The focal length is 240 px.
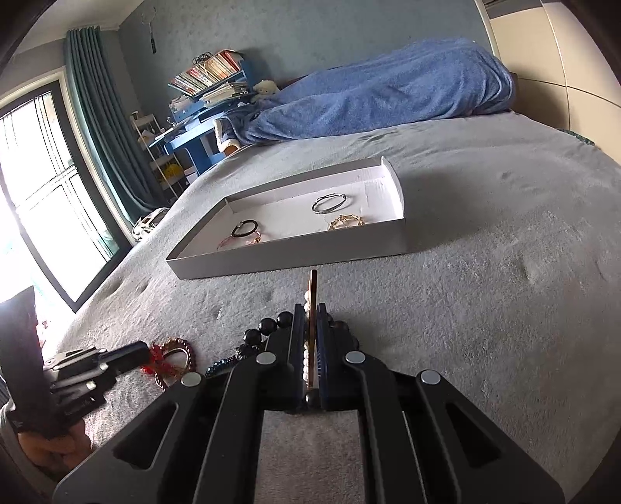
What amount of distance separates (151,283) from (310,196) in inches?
12.03

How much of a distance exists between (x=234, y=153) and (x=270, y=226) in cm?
78.2

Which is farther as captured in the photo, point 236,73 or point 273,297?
point 236,73

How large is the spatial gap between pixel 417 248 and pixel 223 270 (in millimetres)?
208

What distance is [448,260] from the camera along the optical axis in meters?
0.180

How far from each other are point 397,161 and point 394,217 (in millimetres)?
226

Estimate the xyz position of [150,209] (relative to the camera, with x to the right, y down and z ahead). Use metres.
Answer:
(-1.345, -0.388, 1.697)

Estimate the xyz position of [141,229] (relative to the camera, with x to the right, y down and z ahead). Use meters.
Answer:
(-1.218, -0.185, 1.437)

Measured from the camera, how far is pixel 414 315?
15.2 cm

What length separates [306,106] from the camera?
926 millimetres

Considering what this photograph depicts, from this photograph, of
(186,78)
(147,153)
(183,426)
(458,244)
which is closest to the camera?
(183,426)

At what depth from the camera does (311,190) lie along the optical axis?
382 millimetres

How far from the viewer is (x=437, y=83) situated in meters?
0.644

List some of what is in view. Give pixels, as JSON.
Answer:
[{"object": "gold bracelet", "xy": [346, 222]}, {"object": "silver bangle", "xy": [330, 204]}, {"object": "black hair band", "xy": [245, 228]}]

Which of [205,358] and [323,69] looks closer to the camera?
[205,358]

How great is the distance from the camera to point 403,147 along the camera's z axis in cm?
46.7

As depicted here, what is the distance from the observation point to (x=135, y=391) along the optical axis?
158 mm

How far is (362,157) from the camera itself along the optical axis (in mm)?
486
